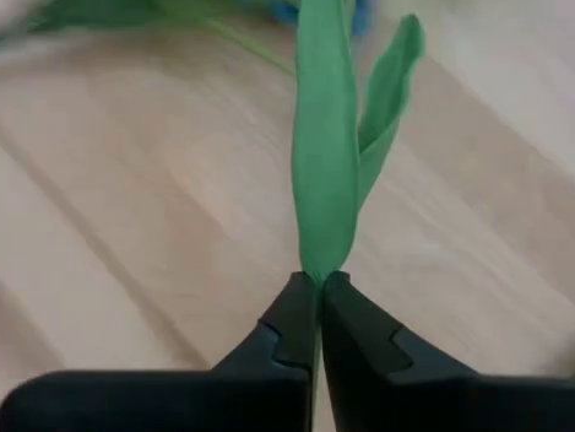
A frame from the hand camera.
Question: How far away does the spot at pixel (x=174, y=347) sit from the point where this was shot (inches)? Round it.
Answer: approximately 7in

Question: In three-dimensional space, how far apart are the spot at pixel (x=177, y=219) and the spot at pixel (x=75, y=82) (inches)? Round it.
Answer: approximately 4in

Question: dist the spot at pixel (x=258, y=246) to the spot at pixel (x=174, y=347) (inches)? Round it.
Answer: approximately 2in

